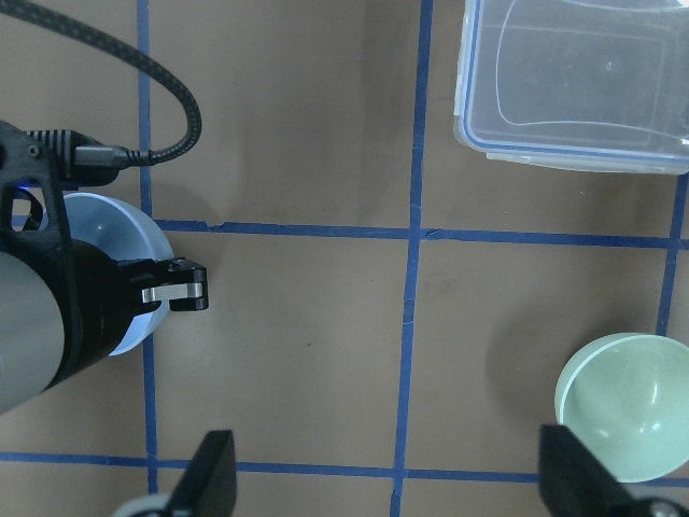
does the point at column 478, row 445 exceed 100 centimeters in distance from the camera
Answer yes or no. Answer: no
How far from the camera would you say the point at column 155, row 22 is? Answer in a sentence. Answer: The point at column 155, row 22 appears at a camera distance of 42.9 centimeters.
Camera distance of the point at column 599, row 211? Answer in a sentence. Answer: The distance between the lens and the point at column 599, row 211 is 45.2 centimeters.
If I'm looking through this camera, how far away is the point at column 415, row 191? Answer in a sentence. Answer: Along the camera's viewing axis, the point at column 415, row 191 is 45.1 centimeters out.
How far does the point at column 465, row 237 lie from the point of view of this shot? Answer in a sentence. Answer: The point at column 465, row 237 lies at roughly 45.8 centimeters from the camera.
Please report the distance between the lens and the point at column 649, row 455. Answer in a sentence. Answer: The estimated depth of the point at column 649, row 455 from the camera is 45.3 centimeters.
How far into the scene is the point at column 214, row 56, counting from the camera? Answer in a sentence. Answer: In this image, the depth of the point at column 214, row 56 is roughly 43.3 centimeters.
